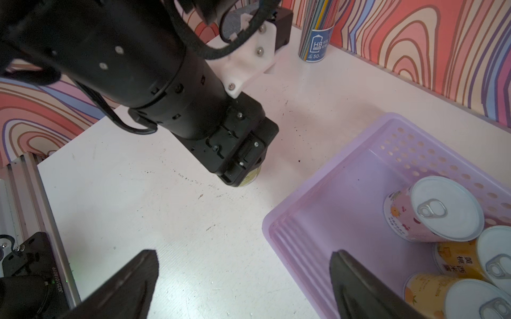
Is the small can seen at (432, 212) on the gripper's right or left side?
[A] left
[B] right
B

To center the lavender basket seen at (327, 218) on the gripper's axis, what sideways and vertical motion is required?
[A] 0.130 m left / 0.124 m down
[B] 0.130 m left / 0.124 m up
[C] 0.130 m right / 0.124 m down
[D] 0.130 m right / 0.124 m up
C

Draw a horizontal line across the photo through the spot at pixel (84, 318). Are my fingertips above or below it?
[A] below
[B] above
B

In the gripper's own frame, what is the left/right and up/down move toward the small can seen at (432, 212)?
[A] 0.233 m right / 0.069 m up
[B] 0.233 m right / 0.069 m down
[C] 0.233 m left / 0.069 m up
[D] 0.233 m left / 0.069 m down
B

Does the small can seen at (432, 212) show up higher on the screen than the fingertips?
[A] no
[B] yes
B

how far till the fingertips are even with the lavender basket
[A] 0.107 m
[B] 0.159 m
B

